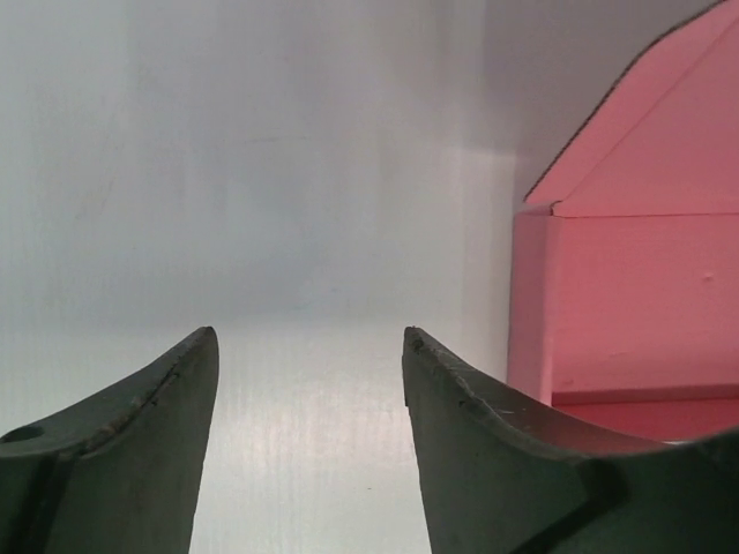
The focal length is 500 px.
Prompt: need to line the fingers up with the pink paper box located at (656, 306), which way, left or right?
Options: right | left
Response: right

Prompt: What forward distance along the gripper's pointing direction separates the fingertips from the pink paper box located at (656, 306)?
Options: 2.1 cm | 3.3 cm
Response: 3.3 cm

